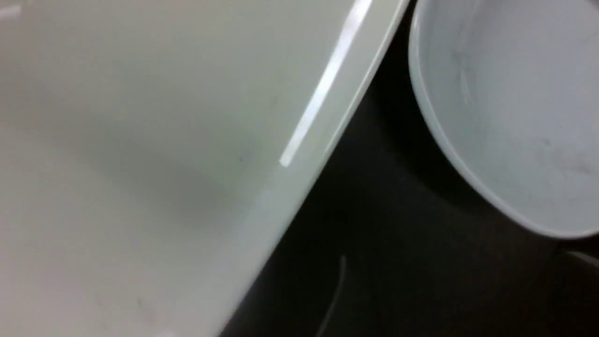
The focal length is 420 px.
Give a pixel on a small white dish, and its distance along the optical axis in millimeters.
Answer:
(514, 117), 186 millimeters

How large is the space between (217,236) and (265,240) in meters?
0.020

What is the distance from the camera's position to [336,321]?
193 mm

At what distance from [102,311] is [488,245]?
171 millimetres

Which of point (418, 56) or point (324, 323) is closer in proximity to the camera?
point (418, 56)

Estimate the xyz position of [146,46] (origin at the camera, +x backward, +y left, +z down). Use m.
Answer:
(-0.168, 0.064, -0.051)

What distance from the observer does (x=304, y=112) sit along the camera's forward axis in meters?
0.173

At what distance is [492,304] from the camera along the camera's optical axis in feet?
0.640

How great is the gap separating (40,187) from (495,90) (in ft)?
0.639

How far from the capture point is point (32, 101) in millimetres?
169

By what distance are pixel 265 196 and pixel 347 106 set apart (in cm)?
5.1

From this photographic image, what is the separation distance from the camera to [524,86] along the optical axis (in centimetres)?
18.5

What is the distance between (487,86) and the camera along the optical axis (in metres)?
0.184

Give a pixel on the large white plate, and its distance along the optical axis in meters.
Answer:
(140,140), 0.173 meters

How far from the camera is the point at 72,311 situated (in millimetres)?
181

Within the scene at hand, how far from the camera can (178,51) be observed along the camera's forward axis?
16.8 centimetres

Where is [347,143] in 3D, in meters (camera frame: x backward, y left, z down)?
(-0.179, -0.017, -0.014)
